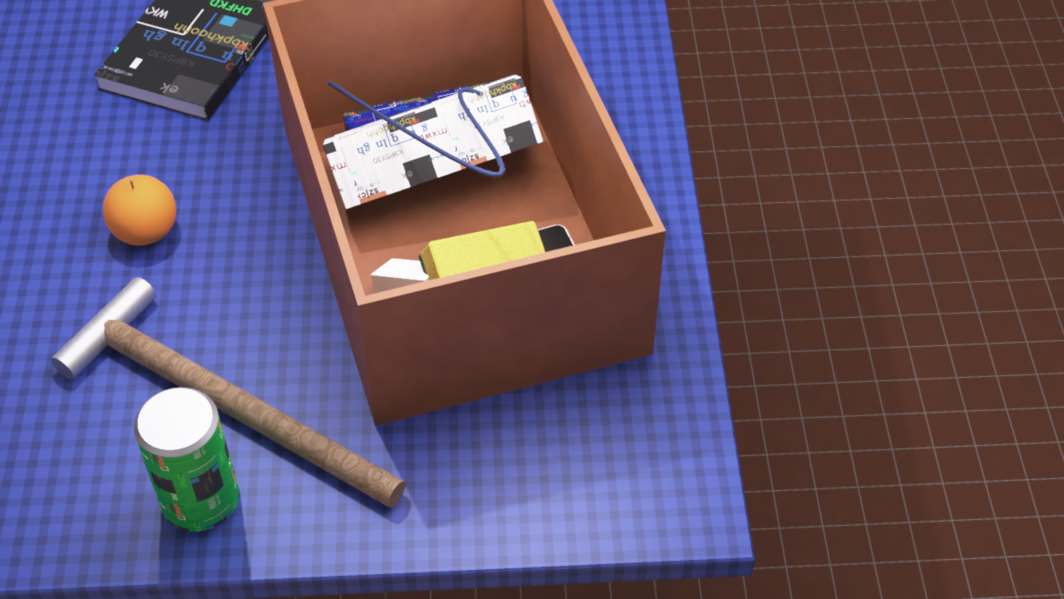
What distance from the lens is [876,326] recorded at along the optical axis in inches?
91.80

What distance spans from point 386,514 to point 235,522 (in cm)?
12.6

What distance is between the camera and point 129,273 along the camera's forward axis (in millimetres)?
1465

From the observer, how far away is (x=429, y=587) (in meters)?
1.28

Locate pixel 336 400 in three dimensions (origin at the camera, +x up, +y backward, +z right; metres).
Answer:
(-0.090, -1.374, -0.174)

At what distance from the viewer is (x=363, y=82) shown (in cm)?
155.5

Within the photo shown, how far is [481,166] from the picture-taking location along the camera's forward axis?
1.55 m

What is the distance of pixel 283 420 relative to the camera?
132.9cm

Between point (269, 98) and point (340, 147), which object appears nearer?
point (340, 147)

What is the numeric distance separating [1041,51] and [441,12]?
1557 millimetres

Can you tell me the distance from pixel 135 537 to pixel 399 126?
0.43m

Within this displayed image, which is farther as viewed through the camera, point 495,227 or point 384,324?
point 495,227

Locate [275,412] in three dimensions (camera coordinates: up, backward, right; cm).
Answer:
(-9.7, -133.6, -22.2)

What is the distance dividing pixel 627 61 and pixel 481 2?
0.20 m

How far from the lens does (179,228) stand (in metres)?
1.50

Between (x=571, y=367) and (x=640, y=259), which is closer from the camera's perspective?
(x=640, y=259)

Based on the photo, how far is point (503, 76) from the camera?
160.7 centimetres
